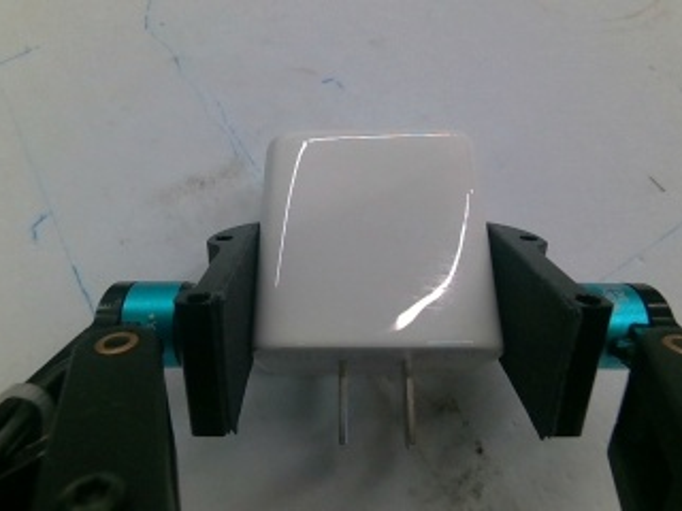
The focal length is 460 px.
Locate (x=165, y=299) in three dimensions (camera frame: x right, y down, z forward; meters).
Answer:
(-0.029, 0.007, 0.076)

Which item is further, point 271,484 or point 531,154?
point 531,154

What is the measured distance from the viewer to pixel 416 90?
0.143 metres

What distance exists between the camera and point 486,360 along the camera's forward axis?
3.23 inches

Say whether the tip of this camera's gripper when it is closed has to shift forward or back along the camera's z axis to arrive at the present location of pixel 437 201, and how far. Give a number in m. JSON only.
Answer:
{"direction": "back", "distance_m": 0.025}

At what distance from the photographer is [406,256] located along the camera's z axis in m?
0.081

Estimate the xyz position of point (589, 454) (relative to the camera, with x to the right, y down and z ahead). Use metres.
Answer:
(0.054, 0.043, 0.101)

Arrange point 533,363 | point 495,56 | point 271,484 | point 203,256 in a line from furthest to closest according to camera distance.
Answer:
point 495,56
point 203,256
point 271,484
point 533,363

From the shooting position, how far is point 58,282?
11.9 cm

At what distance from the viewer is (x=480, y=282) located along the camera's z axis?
0.266 ft

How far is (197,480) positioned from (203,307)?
55 millimetres

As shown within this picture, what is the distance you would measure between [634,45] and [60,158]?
0.597ft

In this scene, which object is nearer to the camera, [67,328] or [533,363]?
[533,363]

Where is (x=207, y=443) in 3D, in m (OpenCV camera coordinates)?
(-0.030, 0.042, 0.102)

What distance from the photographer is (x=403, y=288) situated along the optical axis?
79 millimetres

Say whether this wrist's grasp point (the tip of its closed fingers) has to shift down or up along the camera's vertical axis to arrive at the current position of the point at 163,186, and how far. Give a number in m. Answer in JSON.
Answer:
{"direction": "up", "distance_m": 0.022}

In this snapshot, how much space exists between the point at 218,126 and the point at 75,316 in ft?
0.218

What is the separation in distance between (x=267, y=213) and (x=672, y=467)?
0.070 meters

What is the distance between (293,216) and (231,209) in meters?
0.047

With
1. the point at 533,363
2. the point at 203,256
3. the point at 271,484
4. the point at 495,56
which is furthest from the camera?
the point at 495,56

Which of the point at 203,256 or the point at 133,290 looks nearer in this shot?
the point at 133,290

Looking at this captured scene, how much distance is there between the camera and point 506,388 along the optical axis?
4.19 inches

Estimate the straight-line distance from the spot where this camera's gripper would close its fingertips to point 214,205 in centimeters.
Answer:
4.8

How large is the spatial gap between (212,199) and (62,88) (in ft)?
0.224

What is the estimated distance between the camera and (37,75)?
0.149 meters

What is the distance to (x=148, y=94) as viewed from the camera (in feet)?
0.474

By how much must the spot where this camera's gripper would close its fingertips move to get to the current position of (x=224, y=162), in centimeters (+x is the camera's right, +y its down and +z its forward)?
(-4.1, -2.9, 2.2)
